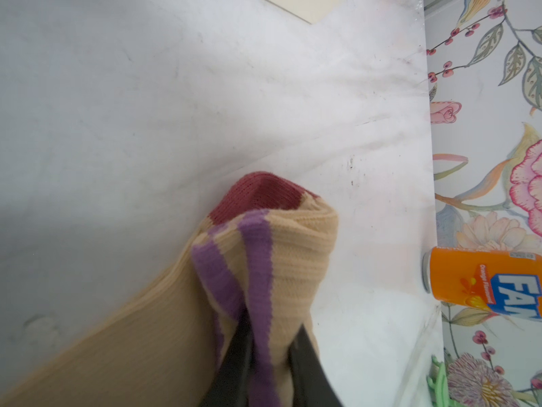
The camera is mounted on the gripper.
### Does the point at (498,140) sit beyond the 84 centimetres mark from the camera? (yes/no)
No.

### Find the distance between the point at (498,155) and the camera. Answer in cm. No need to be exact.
The camera is 39 centimetres from the point at (498,155).

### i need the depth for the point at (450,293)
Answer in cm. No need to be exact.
Depth: 28 centimetres.

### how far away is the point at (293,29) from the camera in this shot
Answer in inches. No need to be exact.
The camera is 6 inches from the point at (293,29).

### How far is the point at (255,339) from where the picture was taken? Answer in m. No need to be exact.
Roughly 0.08 metres.

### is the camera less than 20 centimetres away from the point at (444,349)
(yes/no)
No.

